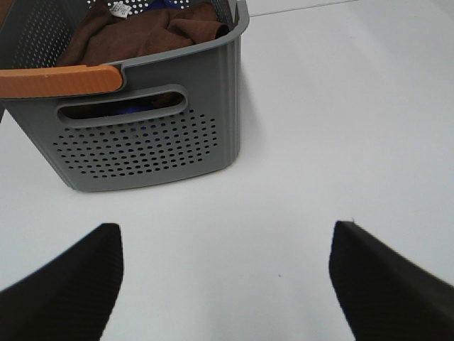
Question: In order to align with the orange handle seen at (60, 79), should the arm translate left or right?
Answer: Left.

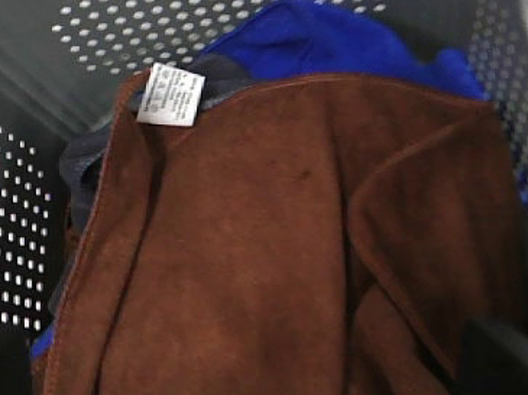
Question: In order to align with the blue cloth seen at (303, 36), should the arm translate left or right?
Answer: Right.

